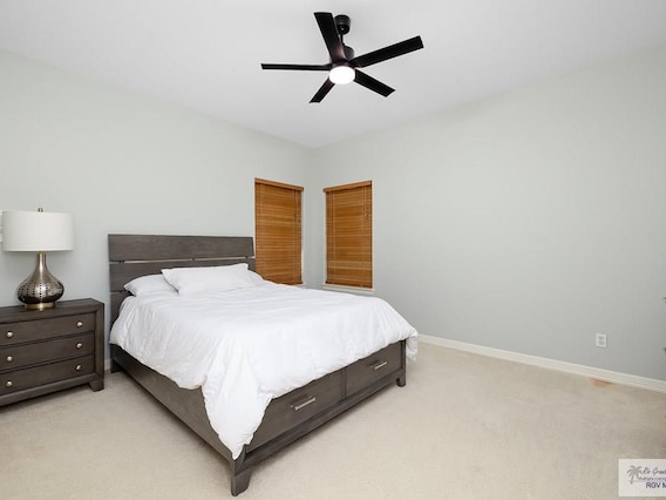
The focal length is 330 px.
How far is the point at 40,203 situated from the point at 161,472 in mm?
2289

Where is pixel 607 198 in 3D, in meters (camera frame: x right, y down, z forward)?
(2.20, -0.41, 2.69)

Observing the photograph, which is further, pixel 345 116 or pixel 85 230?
pixel 345 116

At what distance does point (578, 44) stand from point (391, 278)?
2.70m

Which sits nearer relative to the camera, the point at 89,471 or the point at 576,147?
the point at 89,471

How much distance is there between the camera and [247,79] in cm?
290

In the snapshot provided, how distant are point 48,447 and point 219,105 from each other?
3044 mm

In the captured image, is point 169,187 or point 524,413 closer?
point 524,413

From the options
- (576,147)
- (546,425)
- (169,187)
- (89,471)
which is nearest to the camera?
(89,471)

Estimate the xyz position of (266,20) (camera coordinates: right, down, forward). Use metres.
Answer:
(-0.43, -1.48, 2.17)

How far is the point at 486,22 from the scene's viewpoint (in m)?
2.19

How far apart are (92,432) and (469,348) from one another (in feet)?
10.5

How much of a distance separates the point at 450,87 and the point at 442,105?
0.39m

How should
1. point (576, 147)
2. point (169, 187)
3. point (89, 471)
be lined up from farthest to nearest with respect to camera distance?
point (169, 187)
point (576, 147)
point (89, 471)

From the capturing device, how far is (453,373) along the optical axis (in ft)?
9.39

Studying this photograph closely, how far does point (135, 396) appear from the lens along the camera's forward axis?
8.03 feet

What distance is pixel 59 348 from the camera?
92.4 inches

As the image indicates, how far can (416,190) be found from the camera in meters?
3.85

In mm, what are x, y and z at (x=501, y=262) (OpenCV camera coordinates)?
(1633, 121, 3262)

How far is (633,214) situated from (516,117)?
1253 mm

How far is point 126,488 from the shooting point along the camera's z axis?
1.51m

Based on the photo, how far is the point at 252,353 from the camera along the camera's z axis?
1.61 metres

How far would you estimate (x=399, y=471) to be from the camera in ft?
5.36
